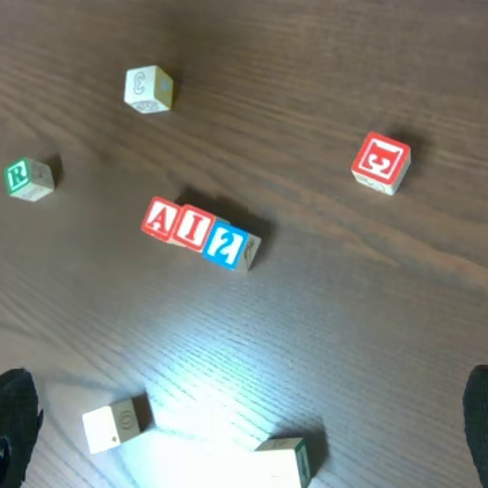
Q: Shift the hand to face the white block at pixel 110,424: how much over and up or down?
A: 10.7 cm to the left, 20.5 cm down
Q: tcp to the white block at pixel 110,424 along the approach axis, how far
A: approx. 18.3 cm
